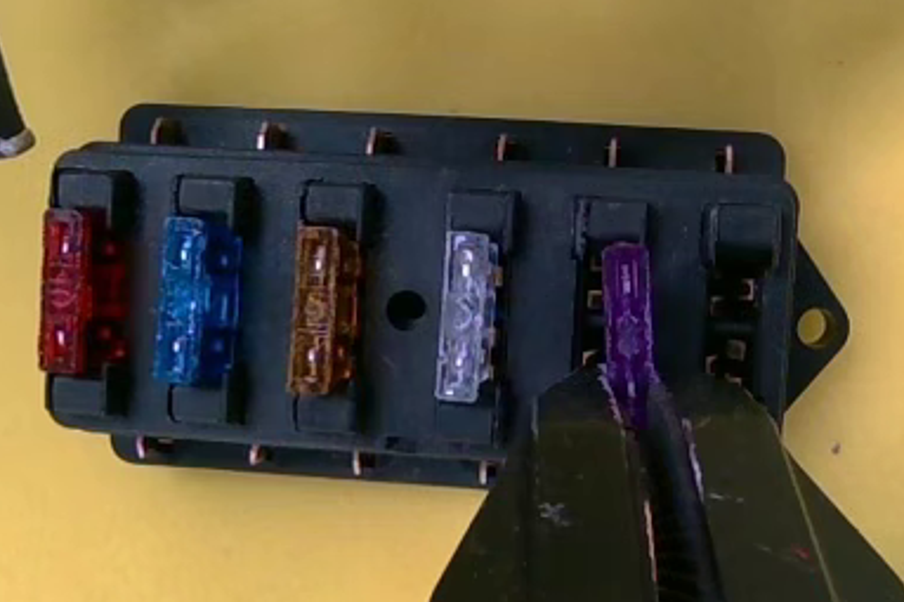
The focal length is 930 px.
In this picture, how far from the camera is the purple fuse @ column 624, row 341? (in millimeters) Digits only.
106
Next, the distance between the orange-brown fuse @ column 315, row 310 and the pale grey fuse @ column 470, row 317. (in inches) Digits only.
0.8
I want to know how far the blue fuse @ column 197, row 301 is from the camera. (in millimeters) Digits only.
114
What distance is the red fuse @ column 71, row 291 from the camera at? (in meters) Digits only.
0.115
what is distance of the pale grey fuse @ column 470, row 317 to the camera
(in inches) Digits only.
4.4
